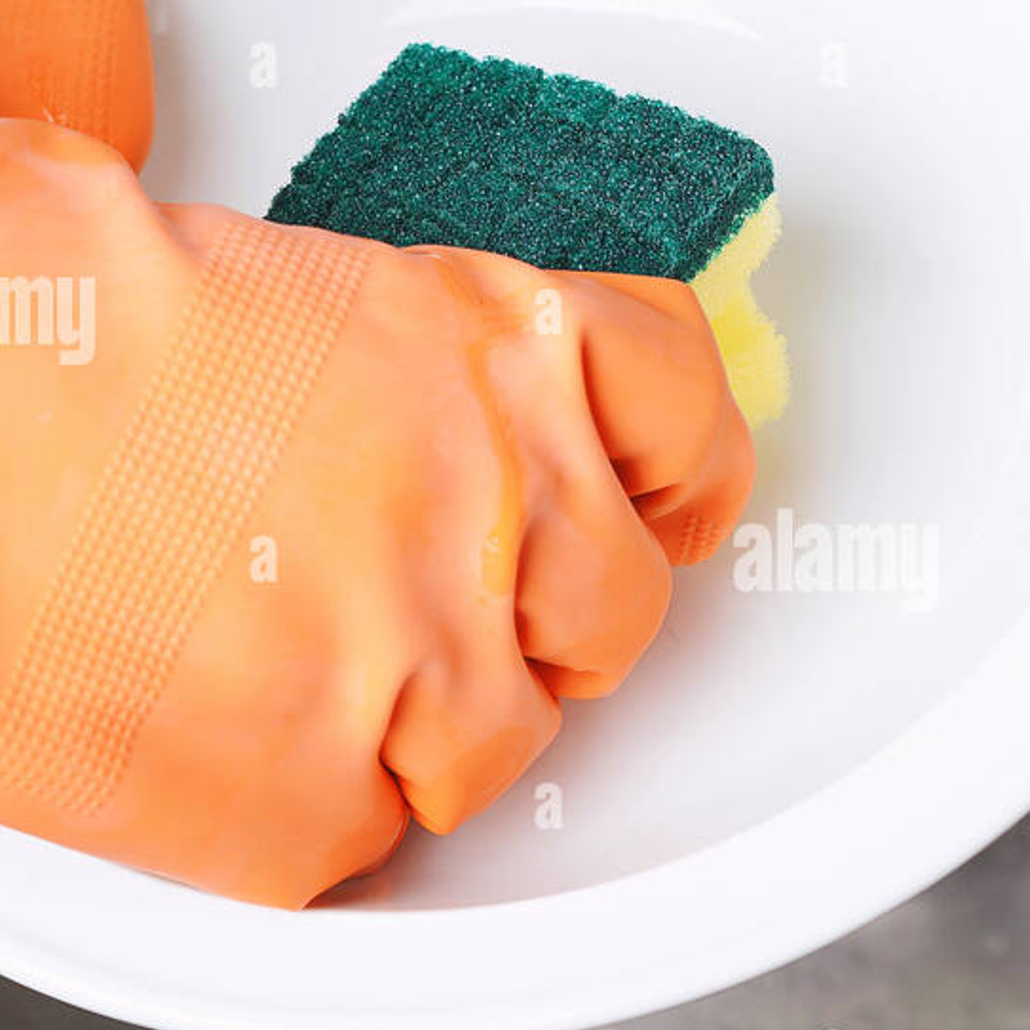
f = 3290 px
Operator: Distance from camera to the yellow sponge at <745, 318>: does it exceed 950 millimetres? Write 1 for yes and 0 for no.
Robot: 0
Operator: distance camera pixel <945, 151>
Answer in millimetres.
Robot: 508 millimetres.
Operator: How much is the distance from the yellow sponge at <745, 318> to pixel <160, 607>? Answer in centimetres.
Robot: 11.5 centimetres.
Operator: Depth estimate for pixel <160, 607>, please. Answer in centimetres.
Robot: 41.0 centimetres.
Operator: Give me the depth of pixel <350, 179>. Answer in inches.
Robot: 19.1 inches.
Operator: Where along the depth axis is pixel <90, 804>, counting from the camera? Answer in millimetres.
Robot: 416 millimetres.
